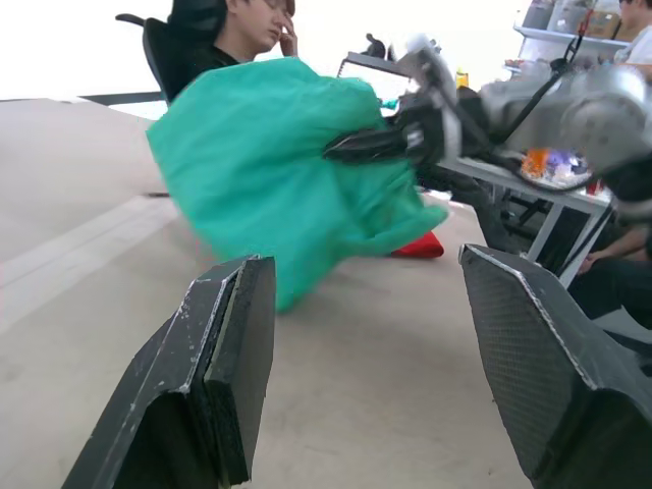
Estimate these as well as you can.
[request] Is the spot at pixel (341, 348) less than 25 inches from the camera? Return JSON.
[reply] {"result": true}
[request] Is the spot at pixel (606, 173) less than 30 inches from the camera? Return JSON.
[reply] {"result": true}
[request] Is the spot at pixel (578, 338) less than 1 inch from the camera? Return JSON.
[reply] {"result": false}
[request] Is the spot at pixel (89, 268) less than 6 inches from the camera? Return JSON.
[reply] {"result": false}
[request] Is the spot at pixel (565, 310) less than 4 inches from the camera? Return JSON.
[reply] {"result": true}
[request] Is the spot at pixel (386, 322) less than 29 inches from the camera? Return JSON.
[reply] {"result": true}
